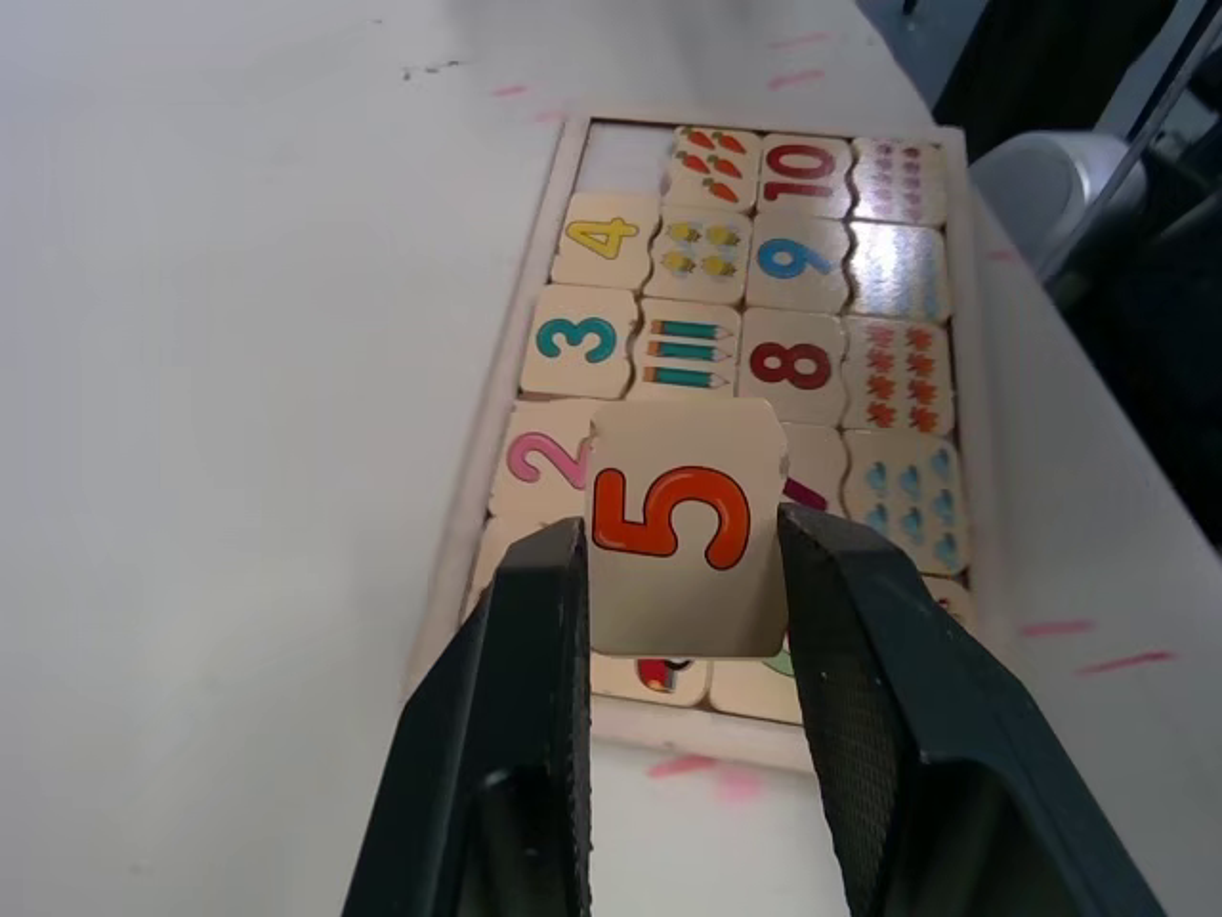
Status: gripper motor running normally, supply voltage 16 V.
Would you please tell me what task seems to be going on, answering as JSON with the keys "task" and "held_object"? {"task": "placing a number tile into a puzzle board", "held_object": "number tile"}
ok so the puzzle board at [556, 251] and the light-wood tile at [686, 528], which one is further away from the camera in this shot the puzzle board
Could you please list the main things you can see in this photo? A dark two-fingered gripper, a wooden tile, a framed number puzzle, and a white table with pink marks are in view.
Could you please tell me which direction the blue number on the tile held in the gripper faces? The number on the held tile is actually orange-red, not blue, and it appears turned on its side.
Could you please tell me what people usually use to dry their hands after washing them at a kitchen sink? A towel
Is the light-wood tile at [686, 528] more than 14 millimetres wide, edge to edge? yes
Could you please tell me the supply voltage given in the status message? 16 V
